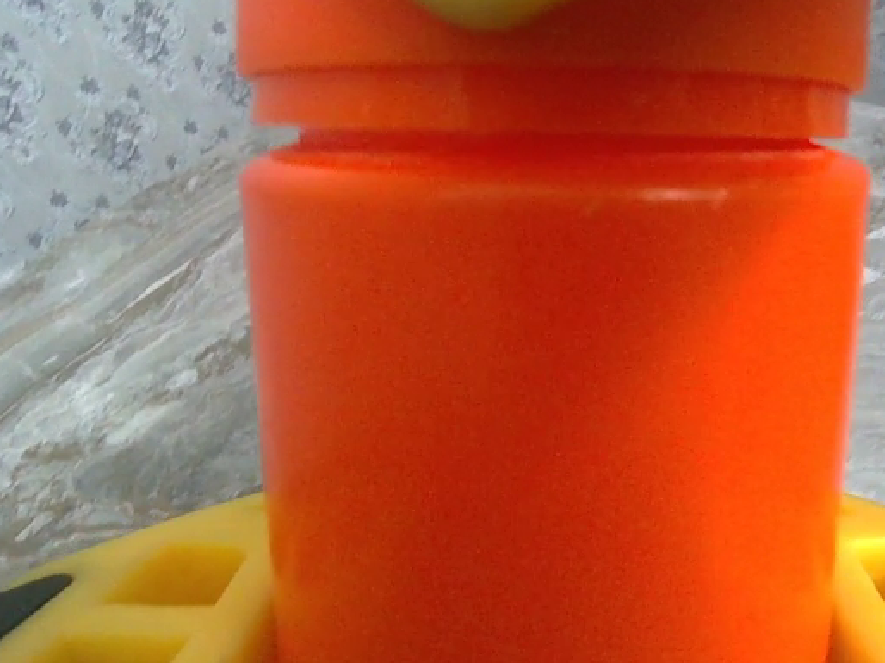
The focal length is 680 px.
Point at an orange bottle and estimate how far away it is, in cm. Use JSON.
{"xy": [556, 247], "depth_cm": 4.2}
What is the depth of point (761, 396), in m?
0.048
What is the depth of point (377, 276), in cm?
4.4
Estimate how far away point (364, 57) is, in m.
0.043
